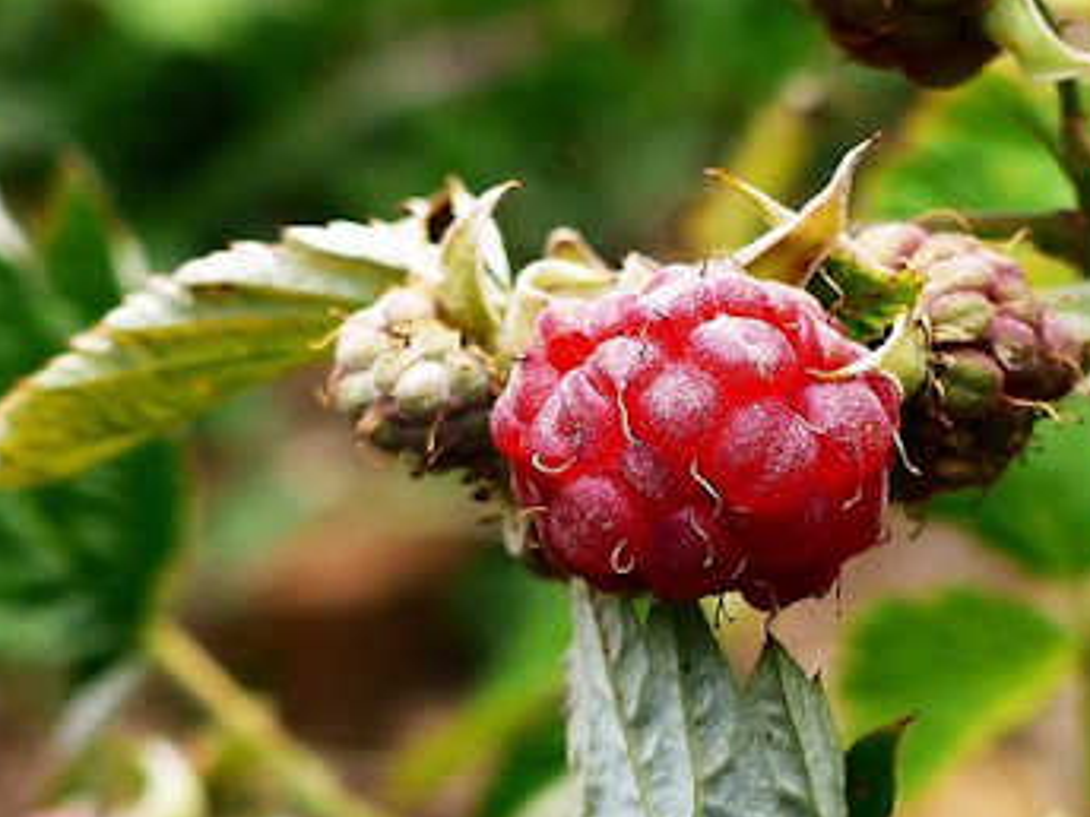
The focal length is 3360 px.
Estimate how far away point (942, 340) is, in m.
0.15
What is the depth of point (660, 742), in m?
0.15
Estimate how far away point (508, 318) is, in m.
0.15
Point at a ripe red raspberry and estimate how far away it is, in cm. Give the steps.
Position in the image: (698, 438)
Endpoints: (495, 406), (885, 470)
Size in the image = √((885 − 495)² + (470 − 406)²) = 395 px
True size ≈ 1.7 cm
Distance = focal length × true size / size in the image = 3360 × 1.7 / 395 = 14.5 cm
